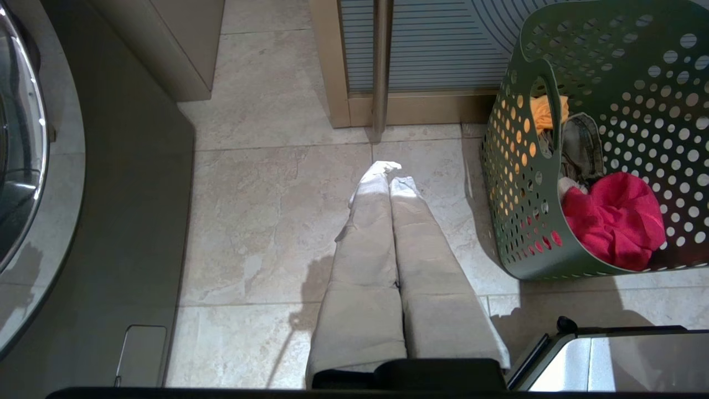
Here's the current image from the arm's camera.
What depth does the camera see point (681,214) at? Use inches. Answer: approximately 21 inches
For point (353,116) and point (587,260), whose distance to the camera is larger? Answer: point (353,116)
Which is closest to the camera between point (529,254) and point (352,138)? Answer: point (529,254)
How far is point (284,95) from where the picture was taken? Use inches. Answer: approximately 33 inches
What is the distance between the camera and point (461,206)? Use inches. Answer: approximately 30 inches
